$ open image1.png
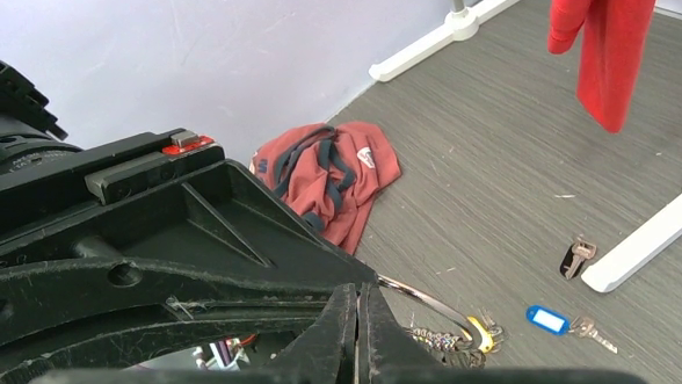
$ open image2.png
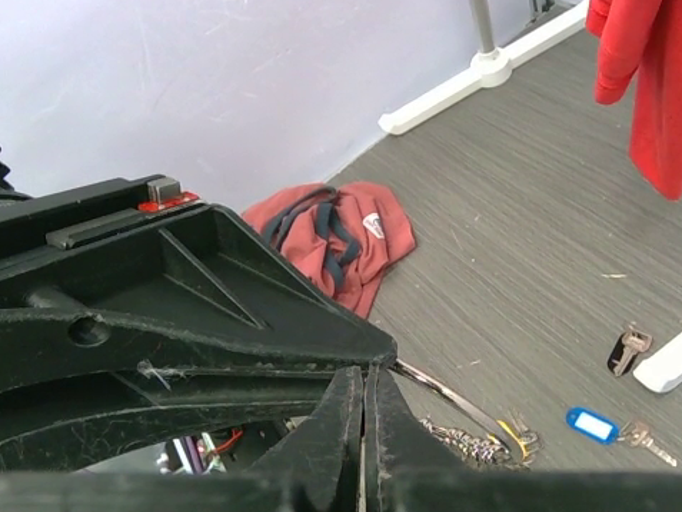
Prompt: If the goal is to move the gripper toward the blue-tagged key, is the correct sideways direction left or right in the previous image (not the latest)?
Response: Right

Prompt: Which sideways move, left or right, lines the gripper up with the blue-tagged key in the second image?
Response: Right

